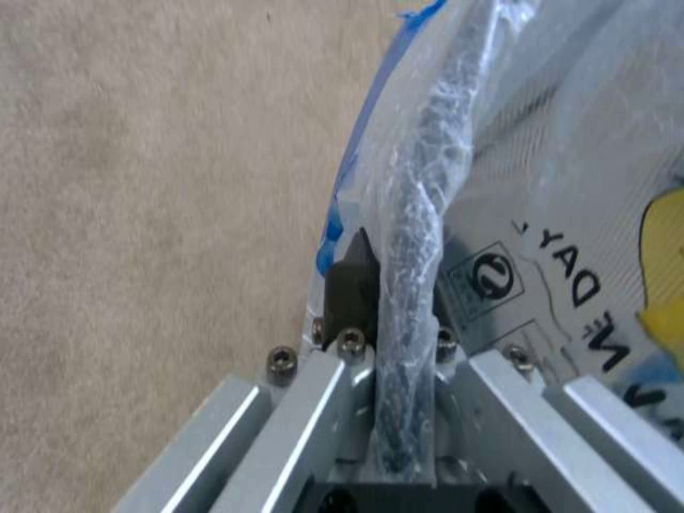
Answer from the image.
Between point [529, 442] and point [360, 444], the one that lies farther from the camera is point [360, 444].
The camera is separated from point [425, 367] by 9.9 centimeters.
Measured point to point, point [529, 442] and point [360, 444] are 4.8 centimeters apart.
